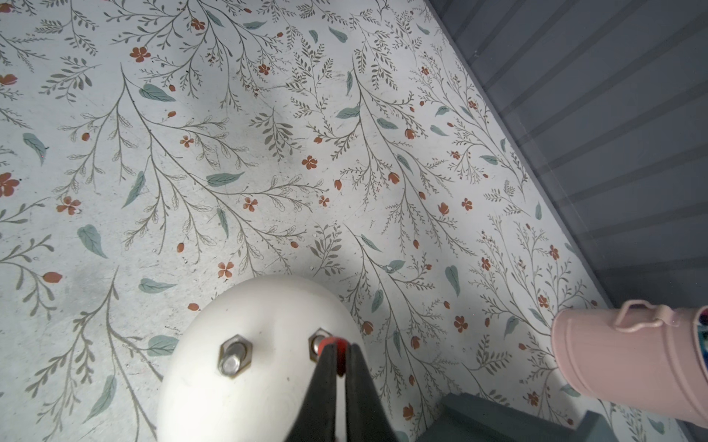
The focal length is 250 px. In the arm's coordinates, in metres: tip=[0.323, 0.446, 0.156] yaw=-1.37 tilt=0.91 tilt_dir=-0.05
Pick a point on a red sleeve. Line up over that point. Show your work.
Red sleeve: at (337, 343)
Spot straight below the gripper: (294, 342)
Gap right in the picture: about -0.004 m
Gap up in the picture: about 0.005 m
Picture right, in the arm's axes = (cos(yaw), sin(yaw)) = (cos(-1.37), sin(-1.37)) = (0.199, -0.980)
Picture up, in the arm's axes = (-sin(yaw), cos(yaw)) = (0.980, 0.199)
Move = gap right * picture right + gap up * picture up = -0.004 * (0.199, -0.980) + 0.005 * (0.980, 0.199) = (0.004, 0.005) m
New position = tip + move = (0.323, 0.446) + (0.004, 0.005) = (0.327, 0.451) m
Distance to move = sqrt(0.004^2 + 0.005^2) = 0.006 m
Lined up before moving (within 0.02 m)? 0.006 < 0.02, so yes
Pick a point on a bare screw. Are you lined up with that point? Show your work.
Bare screw: at (232, 359)
Spot straight below the gripper: (294, 342)
Gap right in the picture: about -0.042 m
Gap up in the picture: about -0.002 m
Picture right, in the arm's axes = (cos(yaw), sin(yaw)) = (cos(-1.37), sin(-1.37)) = (0.199, -0.980)
Picture up, in the arm's axes = (-sin(yaw), cos(yaw)) = (0.980, 0.199)
Move = gap right * picture right + gap up * picture up = -0.042 * (0.199, -0.980) + (-0.002) * (0.980, 0.199) = (-0.010, 0.041) m
New position = tip + move = (0.323, 0.446) + (-0.010, 0.041) = (0.313, 0.487) m
Distance to move = sqrt((-0.010)^2 + 0.041^2) = 0.042 m
Lined up (within 0.02 m)? 0.042 >= 0.02, so no
